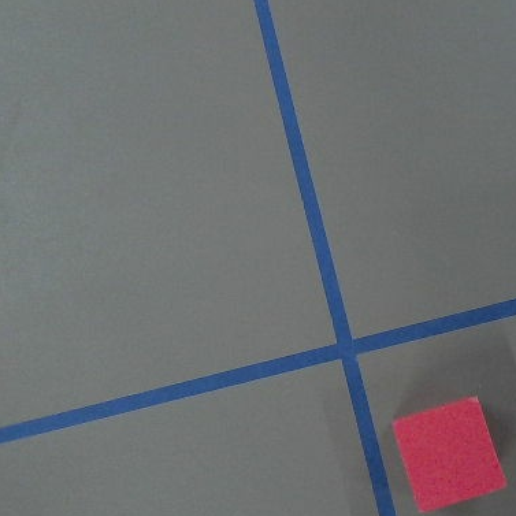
From the image, the width of the red block at column 449, row 453 is estimated at 2 inches.
